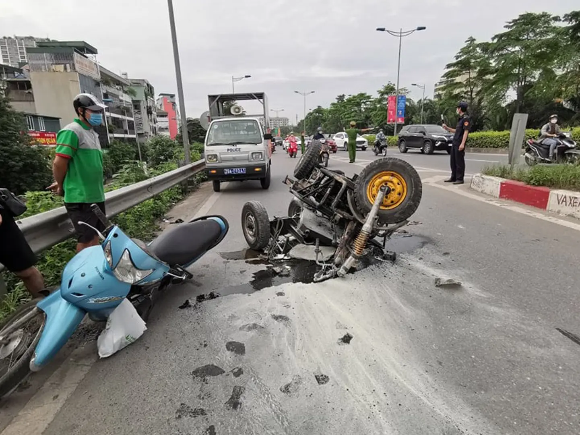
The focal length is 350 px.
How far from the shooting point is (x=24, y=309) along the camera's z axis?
8.18 feet

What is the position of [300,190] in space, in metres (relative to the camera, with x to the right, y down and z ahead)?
(0.12, -0.32, 4.18)

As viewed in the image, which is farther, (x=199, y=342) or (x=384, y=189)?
(x=384, y=189)

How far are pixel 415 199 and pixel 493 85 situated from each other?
102 feet

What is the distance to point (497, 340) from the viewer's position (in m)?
2.46

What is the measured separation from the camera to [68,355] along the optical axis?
2.50 metres

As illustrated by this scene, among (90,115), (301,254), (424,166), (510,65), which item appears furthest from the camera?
(510,65)

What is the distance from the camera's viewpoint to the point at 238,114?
51.9 feet

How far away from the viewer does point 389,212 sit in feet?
11.5

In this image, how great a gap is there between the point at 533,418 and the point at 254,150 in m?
8.43

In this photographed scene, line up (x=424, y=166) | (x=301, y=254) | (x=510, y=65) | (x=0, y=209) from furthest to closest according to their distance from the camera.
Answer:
(x=510, y=65) → (x=424, y=166) → (x=301, y=254) → (x=0, y=209)

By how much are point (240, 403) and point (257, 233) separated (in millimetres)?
2524

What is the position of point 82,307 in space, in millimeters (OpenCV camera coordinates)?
(-1370, 592, 2332)

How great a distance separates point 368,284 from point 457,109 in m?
6.88

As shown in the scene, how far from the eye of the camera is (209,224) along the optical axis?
11.9 ft

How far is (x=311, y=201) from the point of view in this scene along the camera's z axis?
154 inches

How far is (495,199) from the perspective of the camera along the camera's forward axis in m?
7.02

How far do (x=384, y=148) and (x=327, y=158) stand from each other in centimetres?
1723

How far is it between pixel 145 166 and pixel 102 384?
7.95 metres

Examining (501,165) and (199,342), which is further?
(501,165)

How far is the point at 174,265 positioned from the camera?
9.98 ft

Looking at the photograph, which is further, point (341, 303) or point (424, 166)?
point (424, 166)

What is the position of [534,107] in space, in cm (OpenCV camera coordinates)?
(2169, -977, 3133)
